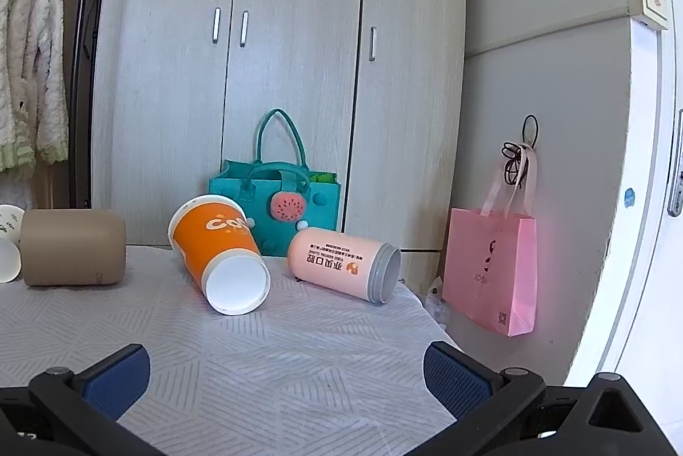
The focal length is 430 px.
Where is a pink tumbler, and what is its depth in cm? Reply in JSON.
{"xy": [343, 264], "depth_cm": 41.9}
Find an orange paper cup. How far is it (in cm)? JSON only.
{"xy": [220, 261], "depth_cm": 35.2}
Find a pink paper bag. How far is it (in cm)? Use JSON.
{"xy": [492, 270], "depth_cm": 89.4}
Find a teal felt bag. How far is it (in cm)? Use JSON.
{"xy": [275, 201], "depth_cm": 91.6}
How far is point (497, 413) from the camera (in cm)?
7.1
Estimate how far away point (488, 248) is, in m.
0.926
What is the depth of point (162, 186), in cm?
107.0
